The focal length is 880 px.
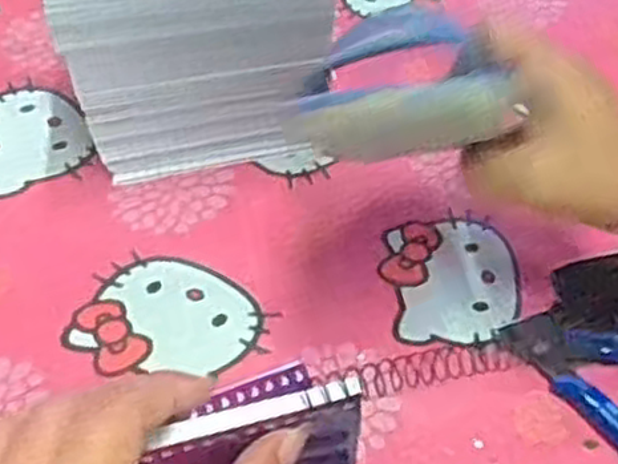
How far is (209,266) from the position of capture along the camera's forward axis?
0.484 metres

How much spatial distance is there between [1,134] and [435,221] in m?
0.258

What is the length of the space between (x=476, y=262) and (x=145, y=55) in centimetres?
20.5

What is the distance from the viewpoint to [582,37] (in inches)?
23.18

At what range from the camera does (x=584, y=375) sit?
1.434ft

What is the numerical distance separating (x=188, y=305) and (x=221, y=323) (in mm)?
21

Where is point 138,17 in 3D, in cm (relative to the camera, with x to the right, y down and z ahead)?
(-7.9, -10.1, 42.0)

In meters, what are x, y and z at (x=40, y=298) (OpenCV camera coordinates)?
(-0.132, 0.031, 0.477)

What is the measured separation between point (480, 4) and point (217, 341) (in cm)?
31.1

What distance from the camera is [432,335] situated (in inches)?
17.97

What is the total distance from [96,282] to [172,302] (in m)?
0.042

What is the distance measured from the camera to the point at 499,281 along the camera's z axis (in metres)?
0.473

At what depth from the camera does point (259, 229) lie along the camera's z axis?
1.637 feet

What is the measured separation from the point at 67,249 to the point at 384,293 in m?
0.169

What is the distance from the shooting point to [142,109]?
18.30 inches

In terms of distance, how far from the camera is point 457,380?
17.37 inches

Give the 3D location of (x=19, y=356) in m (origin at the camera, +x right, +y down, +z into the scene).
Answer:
(-0.135, 0.057, 0.457)

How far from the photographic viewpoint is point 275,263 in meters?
0.486
